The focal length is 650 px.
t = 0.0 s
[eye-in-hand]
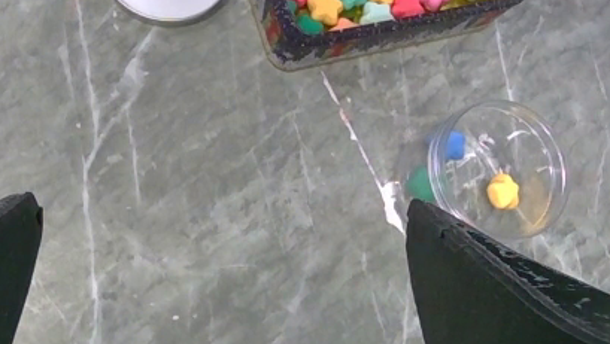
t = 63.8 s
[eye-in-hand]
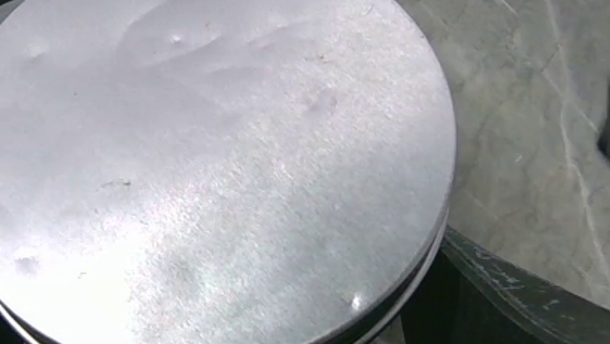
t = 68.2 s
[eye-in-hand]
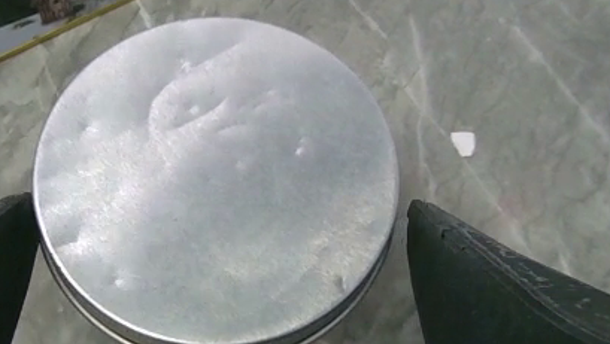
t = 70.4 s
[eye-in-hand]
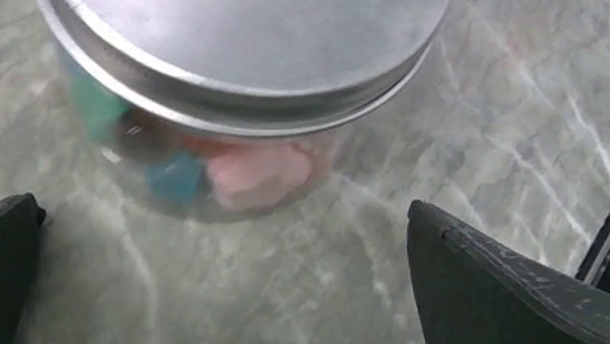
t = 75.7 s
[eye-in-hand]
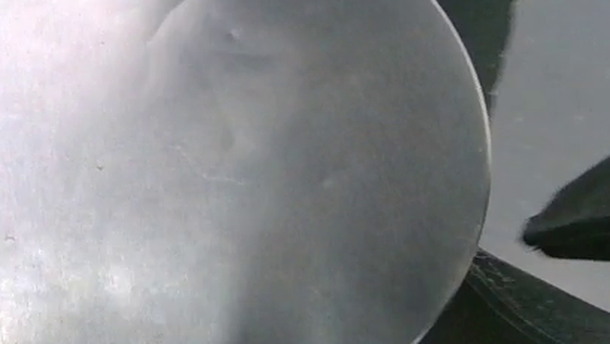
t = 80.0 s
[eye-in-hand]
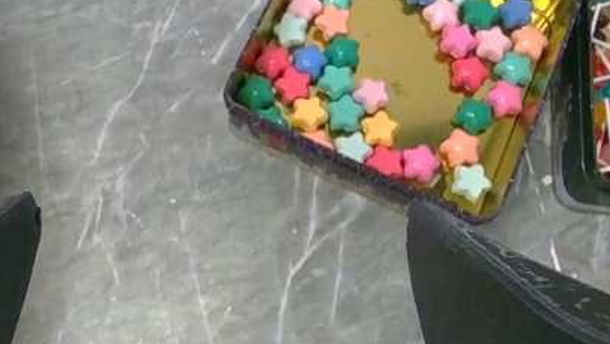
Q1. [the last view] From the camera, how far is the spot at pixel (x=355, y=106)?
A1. 40.9 cm.

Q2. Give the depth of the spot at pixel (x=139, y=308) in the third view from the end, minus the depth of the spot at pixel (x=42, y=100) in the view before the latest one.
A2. 6.0 cm.

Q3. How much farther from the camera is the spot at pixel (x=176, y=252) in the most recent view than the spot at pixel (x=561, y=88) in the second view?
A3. 20.3 cm.

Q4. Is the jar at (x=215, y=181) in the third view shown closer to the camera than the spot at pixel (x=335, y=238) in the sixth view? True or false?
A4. True.

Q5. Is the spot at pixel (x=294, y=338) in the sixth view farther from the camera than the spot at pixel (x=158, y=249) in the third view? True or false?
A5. True.

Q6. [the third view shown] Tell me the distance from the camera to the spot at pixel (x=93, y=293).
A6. 12.7 cm.

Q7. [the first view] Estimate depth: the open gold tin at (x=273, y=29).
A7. 38.7 cm.

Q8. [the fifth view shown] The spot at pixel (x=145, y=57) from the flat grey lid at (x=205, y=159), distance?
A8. 1.9 cm.

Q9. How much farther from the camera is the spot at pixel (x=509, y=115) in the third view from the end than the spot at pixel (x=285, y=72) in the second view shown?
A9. 9.0 cm.

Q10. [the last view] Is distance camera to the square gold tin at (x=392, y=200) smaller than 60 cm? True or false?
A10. True.

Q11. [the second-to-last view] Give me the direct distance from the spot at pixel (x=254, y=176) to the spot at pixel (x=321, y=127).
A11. 1.2 cm.

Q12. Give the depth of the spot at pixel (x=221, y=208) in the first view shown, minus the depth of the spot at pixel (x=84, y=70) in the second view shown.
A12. 28.3 cm.

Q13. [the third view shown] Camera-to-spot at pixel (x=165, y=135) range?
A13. 14.4 cm.

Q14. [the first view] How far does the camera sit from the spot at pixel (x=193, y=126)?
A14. 39.0 cm.

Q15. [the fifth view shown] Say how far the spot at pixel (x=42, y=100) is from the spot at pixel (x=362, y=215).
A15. 4.8 cm.

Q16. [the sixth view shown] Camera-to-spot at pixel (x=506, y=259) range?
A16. 11.0 cm.

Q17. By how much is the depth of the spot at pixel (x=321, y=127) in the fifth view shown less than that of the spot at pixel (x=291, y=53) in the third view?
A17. 6.6 cm.

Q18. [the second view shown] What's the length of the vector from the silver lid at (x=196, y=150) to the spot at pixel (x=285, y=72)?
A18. 2.0 cm.

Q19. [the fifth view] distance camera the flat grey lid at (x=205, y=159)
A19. 8.8 cm.

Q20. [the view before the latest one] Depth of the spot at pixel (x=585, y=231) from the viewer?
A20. 8.2 cm.

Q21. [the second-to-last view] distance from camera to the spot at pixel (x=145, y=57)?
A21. 9.3 cm.

